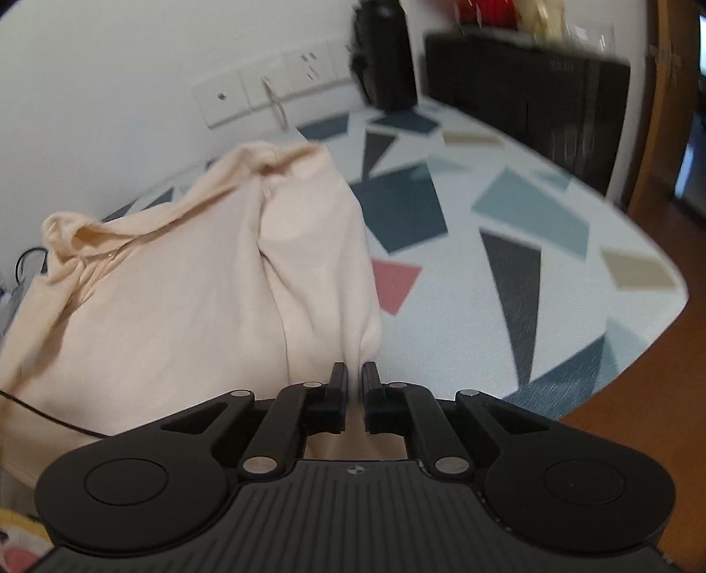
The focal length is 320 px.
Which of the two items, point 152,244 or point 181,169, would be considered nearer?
point 152,244

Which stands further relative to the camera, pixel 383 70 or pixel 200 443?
pixel 383 70

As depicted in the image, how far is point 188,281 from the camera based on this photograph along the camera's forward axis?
0.31m

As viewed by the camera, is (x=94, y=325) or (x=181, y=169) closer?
(x=94, y=325)

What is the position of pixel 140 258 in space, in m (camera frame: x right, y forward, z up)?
(-0.282, 0.367, 0.049)

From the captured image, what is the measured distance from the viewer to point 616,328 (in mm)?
191

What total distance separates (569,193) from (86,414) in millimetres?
547

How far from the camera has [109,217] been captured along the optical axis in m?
0.53

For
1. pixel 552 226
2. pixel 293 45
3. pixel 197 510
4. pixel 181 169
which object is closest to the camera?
pixel 197 510

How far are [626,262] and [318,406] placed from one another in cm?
29.4

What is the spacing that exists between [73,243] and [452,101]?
651 mm

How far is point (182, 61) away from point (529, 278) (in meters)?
0.62

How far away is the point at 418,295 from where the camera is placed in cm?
25.0

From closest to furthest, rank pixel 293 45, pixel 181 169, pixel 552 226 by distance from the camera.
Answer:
pixel 552 226, pixel 293 45, pixel 181 169

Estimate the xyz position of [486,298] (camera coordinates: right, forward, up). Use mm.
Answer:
(98, 235, -2)

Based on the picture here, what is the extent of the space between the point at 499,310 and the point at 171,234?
0.39 metres

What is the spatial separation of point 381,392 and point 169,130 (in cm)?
62.9

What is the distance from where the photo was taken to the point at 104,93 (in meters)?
0.39

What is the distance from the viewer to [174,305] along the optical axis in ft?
0.95

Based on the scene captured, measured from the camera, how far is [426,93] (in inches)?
23.06

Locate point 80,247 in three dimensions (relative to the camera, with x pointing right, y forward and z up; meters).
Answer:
(-0.372, 0.332, 0.066)

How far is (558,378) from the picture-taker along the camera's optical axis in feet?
0.59

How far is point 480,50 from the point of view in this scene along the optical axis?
0.38 m
